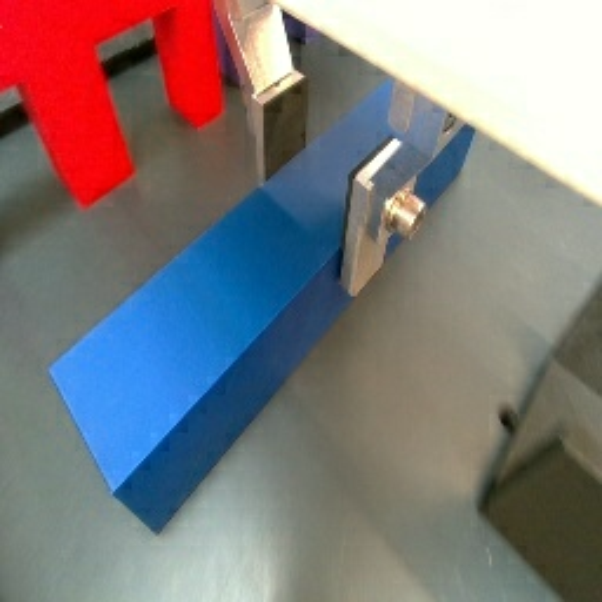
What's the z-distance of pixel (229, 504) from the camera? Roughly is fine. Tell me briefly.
From the viewpoint of this photo, pixel (229, 504) is 12cm away.

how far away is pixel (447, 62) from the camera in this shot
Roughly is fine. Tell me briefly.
The z-distance from the camera to pixel (447, 62) is 6cm.

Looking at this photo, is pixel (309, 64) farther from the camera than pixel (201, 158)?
yes

